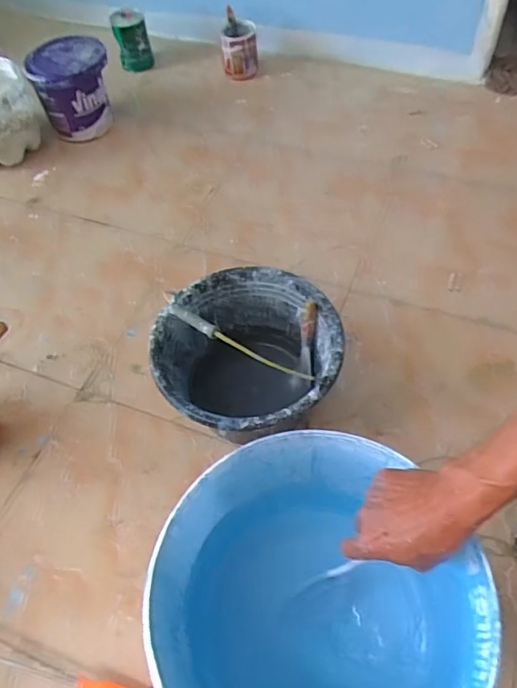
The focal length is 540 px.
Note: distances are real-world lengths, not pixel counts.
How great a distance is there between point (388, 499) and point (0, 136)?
1321 mm

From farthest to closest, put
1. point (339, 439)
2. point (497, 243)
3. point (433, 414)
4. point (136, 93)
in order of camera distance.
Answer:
point (136, 93), point (497, 243), point (433, 414), point (339, 439)

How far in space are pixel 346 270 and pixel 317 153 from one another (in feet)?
1.193

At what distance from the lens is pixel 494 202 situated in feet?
4.066

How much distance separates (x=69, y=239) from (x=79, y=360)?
0.340 meters

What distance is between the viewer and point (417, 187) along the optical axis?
4.153 ft

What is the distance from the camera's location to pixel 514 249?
1155 millimetres

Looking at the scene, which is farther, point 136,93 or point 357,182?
point 136,93

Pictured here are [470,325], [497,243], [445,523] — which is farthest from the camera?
[497,243]

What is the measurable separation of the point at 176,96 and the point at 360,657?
138.1cm

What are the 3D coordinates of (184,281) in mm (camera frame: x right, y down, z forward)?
(-158, -134, 1153)

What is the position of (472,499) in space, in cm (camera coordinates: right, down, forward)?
(16.3, 11.9, 41.2)

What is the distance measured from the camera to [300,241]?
117.9 cm

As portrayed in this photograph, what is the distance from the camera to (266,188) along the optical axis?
1274 millimetres

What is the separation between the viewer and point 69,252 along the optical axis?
1217 mm

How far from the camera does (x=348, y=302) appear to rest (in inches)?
43.23

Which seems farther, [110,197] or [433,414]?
[110,197]

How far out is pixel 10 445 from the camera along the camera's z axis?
0.951m

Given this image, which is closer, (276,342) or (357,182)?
(276,342)

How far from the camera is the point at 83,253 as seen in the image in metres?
1.208

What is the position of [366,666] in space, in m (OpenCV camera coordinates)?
(0.127, 0.379, 0.635)

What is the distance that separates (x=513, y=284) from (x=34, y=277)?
3.315ft

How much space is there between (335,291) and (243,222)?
11.10 inches
